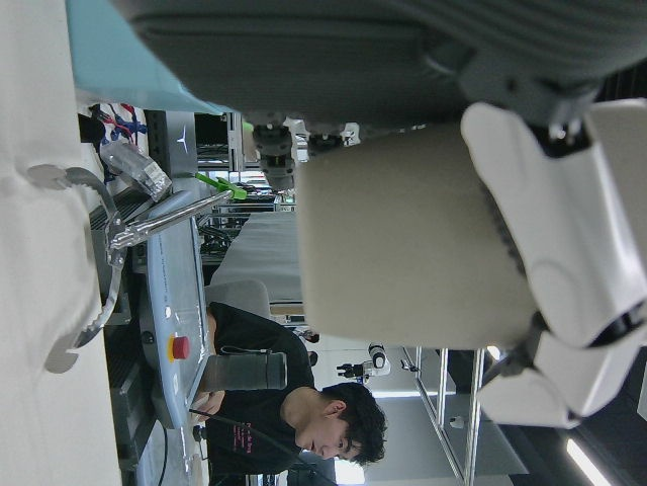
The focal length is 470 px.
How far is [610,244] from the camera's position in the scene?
73mm

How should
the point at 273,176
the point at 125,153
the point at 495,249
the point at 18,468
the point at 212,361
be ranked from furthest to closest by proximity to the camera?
the point at 212,361 → the point at 125,153 → the point at 18,468 → the point at 273,176 → the point at 495,249

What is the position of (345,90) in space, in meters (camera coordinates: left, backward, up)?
(-0.004, -0.088, 0.028)

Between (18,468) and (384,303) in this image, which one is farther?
(18,468)

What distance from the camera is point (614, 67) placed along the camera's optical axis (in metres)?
0.065

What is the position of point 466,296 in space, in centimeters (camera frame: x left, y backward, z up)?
(-3.2, -10.6, -1.2)

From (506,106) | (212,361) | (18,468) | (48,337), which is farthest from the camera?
(212,361)

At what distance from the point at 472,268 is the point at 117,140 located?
2.183 feet

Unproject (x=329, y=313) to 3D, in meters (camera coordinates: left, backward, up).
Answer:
(-0.001, -0.121, -0.019)

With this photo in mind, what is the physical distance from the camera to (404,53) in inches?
3.00

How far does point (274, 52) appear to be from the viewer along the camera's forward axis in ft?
0.254

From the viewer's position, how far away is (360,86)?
0.086 meters

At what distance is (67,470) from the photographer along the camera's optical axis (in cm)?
36.9

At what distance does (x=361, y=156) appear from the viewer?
0.114 m

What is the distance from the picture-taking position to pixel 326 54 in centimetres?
7.7

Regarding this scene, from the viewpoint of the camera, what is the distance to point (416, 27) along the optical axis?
0.071 meters

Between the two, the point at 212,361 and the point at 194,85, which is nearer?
the point at 194,85

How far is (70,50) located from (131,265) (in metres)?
0.251

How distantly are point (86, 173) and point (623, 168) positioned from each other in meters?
0.366

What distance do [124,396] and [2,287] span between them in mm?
293

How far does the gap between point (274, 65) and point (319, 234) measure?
46 mm

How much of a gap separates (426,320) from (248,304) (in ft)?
5.421

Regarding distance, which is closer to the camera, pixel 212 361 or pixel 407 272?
pixel 407 272
